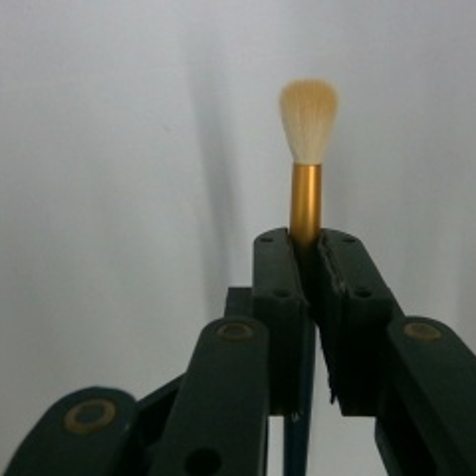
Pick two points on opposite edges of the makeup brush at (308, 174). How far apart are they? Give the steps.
Actual span ≈ 3.4 cm
Endpoints: (308, 80), (308, 252)
Span in the image = 252 − 80 = 172 px
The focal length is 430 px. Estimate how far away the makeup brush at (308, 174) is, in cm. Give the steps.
Depth = focal length × actual span ÷ span in the image = 430 × 3.4 ÷ 172 = 8.5 cm
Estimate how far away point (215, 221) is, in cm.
14.6
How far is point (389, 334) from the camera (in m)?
0.071
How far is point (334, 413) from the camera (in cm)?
17.4
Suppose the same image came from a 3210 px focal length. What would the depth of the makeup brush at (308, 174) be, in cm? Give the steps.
Depth = focal length × actual span ÷ span in the image = 3210 × 3.4 ÷ 172 = 63.5 cm
